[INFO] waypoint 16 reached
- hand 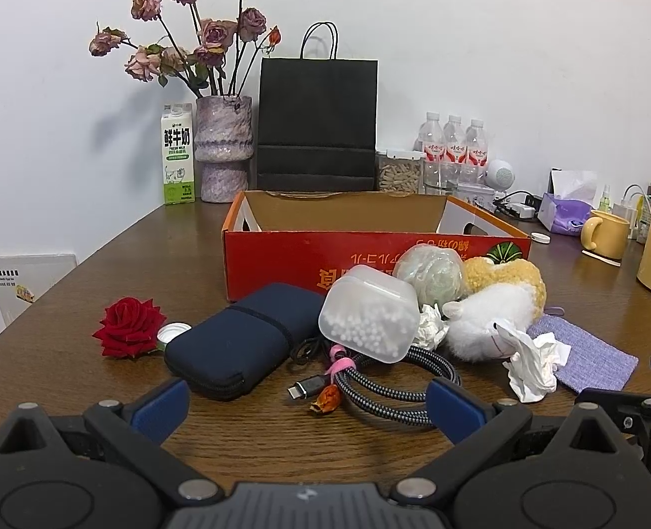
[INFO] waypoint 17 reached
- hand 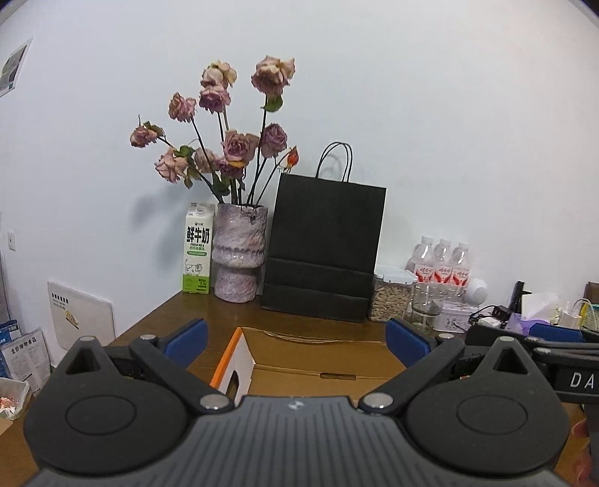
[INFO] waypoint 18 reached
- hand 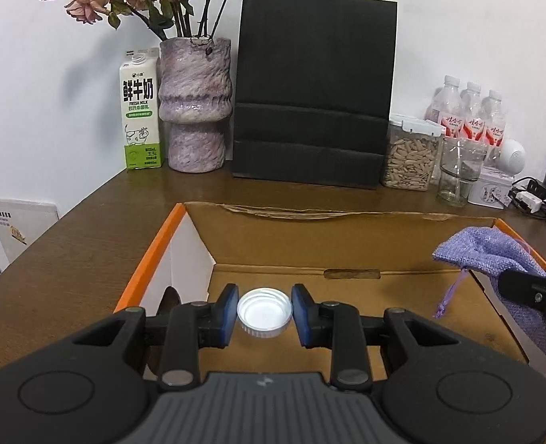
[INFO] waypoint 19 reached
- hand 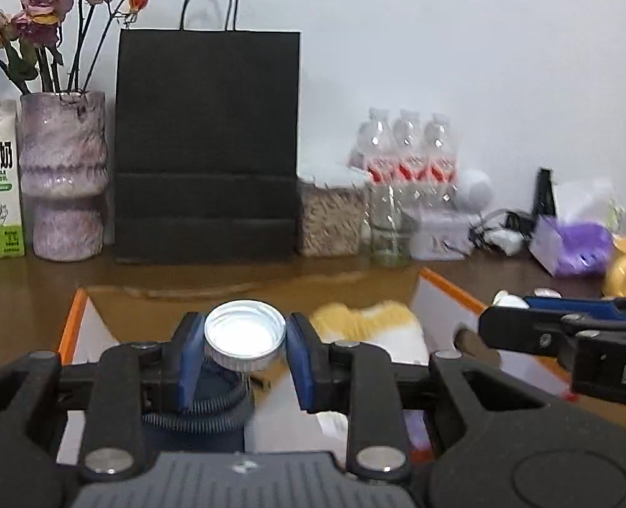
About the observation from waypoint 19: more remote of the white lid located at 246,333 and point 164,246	Point 164,246
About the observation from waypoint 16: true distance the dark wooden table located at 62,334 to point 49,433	290 millimetres
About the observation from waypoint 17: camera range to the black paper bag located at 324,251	661 millimetres
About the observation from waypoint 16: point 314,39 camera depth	803 millimetres
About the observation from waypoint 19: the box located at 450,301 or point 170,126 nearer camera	The box located at 450,301
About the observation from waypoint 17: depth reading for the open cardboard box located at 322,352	423 millimetres
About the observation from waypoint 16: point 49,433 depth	64 millimetres
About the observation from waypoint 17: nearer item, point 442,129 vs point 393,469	Point 393,469
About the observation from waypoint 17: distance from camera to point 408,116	691 millimetres
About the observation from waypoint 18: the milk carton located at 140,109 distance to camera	493 millimetres
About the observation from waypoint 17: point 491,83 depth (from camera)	637 millimetres
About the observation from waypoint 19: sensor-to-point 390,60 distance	760 millimetres
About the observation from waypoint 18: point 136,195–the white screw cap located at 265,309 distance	381 millimetres
